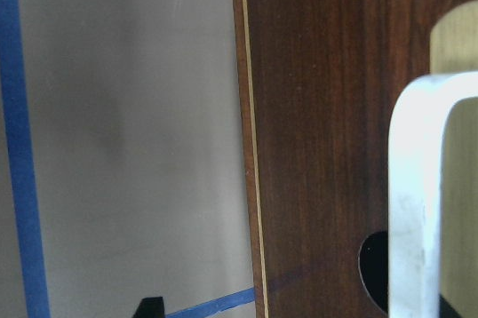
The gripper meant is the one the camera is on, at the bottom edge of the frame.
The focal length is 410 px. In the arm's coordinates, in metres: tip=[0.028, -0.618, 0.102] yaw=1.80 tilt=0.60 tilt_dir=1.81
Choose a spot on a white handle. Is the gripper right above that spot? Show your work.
White handle: at (412, 209)
Where the gripper would land: (179, 238)
Offset right in the image ≈ 0.006 m
Offset up in the image ≈ 0.046 m
Image right, in the arm's axes = (cos(yaw), sin(yaw)) = (cos(1.80), sin(1.80)) = (-0.227, 0.974)
Image up, in the arm's axes = (-sin(yaw), cos(yaw)) = (-0.974, -0.227)
Move = offset right * image right + offset up * image up = 0.006 * (-0.227, 0.974) + 0.046 * (-0.974, -0.227) = (-0.046, -0.005) m
Goal = tip + move = (0.028, -0.618) + (-0.046, -0.005) = (-0.018, -0.623) m
Distance to move = sqrt((-0.046)^2 + (-0.005)^2) = 0.046 m
Lined up (within 0.02 m)? 0.046 >= 0.02, so no
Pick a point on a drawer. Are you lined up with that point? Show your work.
Drawer: at (323, 120)
Where the gripper would land: (179, 238)
Offset right in the image ≈ 0.043 m
Offset up in the image ≈ 0.070 m
Image right, in the arm's axes = (cos(yaw), sin(yaw)) = (cos(1.80), sin(1.80)) = (-0.227, 0.974)
Image up, in the arm's axes = (-sin(yaw), cos(yaw)) = (-0.974, -0.227)
Move = offset right * image right + offset up * image up = 0.043 * (-0.227, 0.974) + 0.070 * (-0.974, -0.227) = (-0.078, 0.026) m
Goal = tip + move = (0.028, -0.618) + (-0.078, 0.026) = (-0.050, -0.592) m
Distance to move = sqrt((-0.078)^2 + 0.026^2) = 0.082 m
Lined up (within 0.02 m)? 0.082 >= 0.02, so no
